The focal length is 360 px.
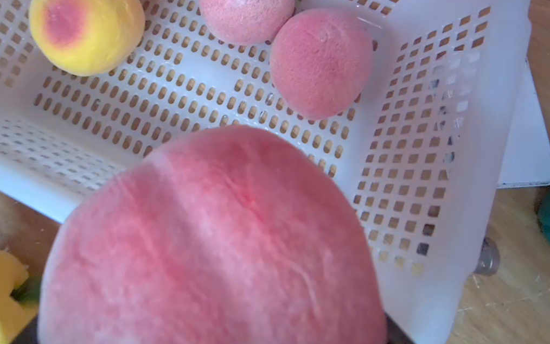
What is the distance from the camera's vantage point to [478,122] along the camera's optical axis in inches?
8.91

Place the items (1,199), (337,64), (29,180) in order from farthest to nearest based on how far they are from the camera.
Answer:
(1,199) > (337,64) > (29,180)

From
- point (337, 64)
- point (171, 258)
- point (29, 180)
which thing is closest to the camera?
point (171, 258)

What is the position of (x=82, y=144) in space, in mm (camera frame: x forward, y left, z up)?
(276, 158, 21)

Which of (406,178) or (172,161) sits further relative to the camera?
(406,178)

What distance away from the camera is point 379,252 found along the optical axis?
0.256 metres

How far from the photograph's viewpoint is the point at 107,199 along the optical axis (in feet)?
0.245

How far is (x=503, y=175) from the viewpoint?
1.034 feet

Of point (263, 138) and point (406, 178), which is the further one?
point (406, 178)

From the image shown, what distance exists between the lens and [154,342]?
65 millimetres

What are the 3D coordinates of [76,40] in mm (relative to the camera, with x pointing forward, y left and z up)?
(222, 136, 83)

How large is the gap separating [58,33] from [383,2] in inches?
10.11

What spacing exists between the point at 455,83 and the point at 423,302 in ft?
0.414

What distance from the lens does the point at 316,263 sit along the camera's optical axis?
2.99 inches

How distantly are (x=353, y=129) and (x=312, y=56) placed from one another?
0.089 m

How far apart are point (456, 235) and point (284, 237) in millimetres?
167

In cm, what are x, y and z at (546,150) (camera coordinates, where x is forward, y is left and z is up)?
(32.2, -20.3, 2.0)

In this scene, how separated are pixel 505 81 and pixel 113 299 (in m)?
0.238

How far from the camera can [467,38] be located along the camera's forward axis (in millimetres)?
253

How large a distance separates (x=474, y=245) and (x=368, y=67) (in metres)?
0.118

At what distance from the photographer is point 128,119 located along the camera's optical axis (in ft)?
0.950

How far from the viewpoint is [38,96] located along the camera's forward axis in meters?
0.277

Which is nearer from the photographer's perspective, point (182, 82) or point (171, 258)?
point (171, 258)
